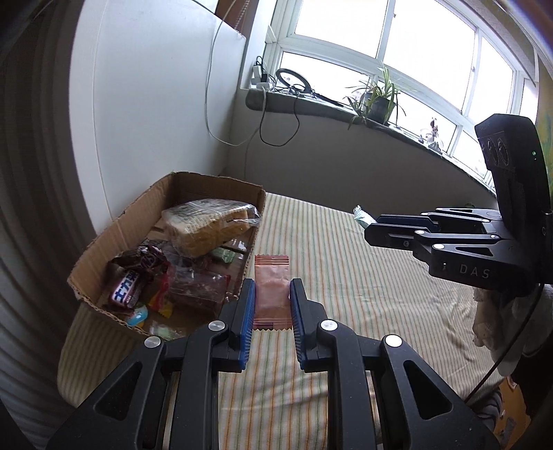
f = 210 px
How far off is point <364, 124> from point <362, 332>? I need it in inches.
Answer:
27.4 inches
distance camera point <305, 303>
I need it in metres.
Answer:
0.095 metres
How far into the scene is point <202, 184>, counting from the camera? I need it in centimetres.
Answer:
33.5 centimetres
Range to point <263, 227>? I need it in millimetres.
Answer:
353 millimetres
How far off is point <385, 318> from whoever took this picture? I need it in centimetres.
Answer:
24.7 centimetres
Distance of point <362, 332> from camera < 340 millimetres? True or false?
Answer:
True
